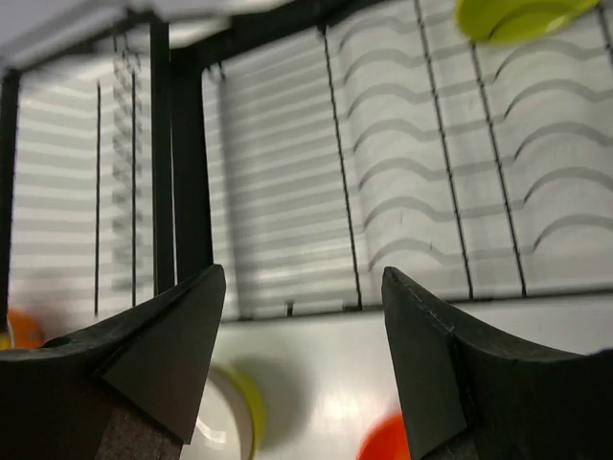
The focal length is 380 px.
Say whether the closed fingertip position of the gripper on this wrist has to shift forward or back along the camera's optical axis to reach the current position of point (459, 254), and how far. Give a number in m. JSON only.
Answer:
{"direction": "forward", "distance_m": 0.157}

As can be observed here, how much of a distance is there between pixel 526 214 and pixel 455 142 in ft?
0.27

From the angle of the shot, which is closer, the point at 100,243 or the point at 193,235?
the point at 193,235

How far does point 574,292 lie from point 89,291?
52.5cm

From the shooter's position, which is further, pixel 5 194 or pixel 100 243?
pixel 100 243

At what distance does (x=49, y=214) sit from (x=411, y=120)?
1.673 ft

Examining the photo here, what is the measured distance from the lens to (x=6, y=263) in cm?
36.2

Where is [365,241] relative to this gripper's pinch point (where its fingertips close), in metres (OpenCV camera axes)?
(0.051, -0.006, 0.188)

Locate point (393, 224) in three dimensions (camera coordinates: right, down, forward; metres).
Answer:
(0.069, -0.003, 0.329)

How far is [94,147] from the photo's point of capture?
1.690ft

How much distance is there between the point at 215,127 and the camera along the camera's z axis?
0.42 meters

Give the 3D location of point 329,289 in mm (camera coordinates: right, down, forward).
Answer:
(14, 57, 351)

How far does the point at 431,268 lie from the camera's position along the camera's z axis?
313 mm

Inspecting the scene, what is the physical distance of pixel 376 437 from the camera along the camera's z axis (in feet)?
0.98

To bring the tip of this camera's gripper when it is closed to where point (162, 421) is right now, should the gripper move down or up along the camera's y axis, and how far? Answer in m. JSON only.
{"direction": "down", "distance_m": 0.028}

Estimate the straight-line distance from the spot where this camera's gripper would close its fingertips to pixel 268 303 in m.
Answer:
0.23

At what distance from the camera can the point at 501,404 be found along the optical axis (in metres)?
0.05

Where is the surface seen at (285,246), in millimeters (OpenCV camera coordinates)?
(-28, 18, 369)

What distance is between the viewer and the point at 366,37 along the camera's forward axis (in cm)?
36.0

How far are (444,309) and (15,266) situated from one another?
0.65 meters

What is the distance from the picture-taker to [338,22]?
0.37 meters

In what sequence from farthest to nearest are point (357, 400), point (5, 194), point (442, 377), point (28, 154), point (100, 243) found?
point (28, 154) > point (100, 243) > point (5, 194) > point (357, 400) > point (442, 377)

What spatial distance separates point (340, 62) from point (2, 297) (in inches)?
15.53

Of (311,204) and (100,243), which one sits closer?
(311,204)

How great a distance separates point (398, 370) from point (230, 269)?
11.69 inches

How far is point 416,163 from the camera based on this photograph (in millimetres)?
329

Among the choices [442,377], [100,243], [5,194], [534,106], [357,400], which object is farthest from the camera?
[100,243]
